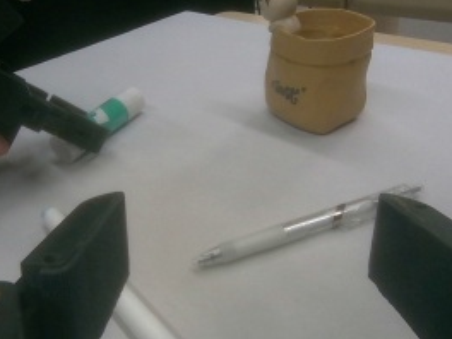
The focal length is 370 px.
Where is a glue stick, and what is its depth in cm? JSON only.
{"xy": [118, 110], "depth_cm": 33.6}
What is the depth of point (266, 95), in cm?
32.6
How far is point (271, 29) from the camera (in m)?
0.29
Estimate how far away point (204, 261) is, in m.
0.21
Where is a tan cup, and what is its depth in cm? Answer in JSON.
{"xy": [315, 84], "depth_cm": 27.7}
